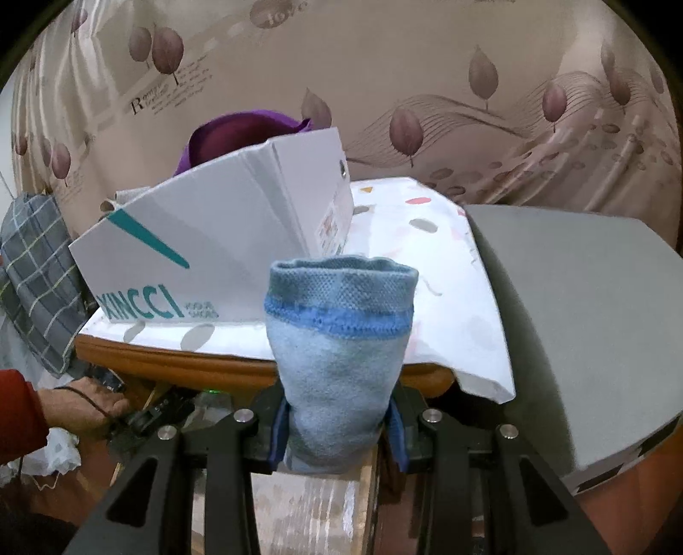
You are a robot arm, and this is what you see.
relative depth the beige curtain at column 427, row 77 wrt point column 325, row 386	20.7 cm.
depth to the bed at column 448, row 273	19.1 cm.
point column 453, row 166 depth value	38.3 cm.
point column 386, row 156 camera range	40.4 cm.
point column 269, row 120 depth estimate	17.6 cm.
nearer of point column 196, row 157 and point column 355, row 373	Point column 355, row 373.
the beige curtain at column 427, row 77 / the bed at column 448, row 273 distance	33.5 cm.
